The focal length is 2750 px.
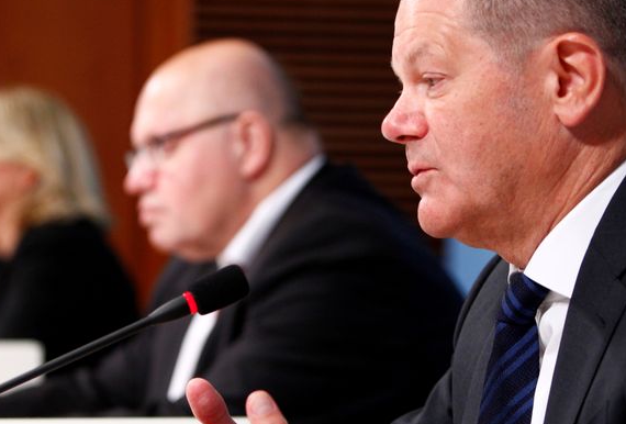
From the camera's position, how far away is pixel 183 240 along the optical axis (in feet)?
21.7

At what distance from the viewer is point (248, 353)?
5.50 metres

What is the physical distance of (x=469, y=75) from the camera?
10.6 ft

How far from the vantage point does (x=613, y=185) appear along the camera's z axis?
319cm

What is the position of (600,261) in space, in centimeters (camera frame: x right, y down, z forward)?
(31, 5, 300)

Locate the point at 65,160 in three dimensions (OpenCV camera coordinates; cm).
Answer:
(-88, -18, 981)

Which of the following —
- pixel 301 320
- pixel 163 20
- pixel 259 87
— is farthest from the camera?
pixel 163 20

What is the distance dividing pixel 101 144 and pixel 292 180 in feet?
18.9

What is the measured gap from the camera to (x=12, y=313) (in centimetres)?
873

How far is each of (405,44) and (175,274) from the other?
4.55 meters

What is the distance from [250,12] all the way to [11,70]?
84.2 inches

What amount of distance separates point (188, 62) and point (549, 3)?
3.74 m

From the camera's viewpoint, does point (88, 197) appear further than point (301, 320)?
Yes

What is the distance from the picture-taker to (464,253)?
8.42 m

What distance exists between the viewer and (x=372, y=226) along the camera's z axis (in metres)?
5.89

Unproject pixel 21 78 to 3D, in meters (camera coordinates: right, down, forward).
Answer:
(-1.27, -0.58, 12.03)

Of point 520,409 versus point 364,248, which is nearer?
point 520,409

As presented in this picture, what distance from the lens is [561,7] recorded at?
10.3ft

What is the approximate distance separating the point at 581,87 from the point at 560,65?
4cm

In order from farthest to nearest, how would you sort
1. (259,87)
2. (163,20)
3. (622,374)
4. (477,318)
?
(163,20)
(259,87)
(477,318)
(622,374)

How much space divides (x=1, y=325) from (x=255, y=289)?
3.13m

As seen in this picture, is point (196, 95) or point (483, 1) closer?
point (483, 1)

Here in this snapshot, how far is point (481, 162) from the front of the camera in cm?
324
